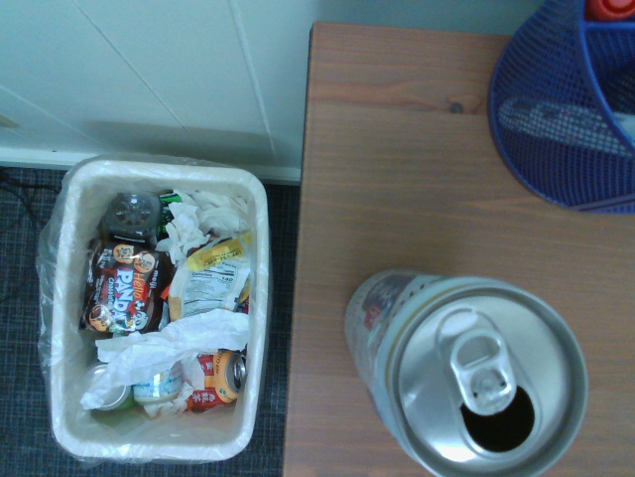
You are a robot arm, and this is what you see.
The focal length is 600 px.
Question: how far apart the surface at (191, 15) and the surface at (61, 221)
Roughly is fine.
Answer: 36 cm

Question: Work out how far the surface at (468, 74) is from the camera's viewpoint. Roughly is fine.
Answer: 33 cm

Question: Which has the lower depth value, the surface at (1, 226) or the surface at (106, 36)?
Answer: the surface at (106, 36)

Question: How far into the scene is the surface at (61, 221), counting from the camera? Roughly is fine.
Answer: 70 cm

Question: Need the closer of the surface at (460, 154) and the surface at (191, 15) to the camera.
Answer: the surface at (460, 154)

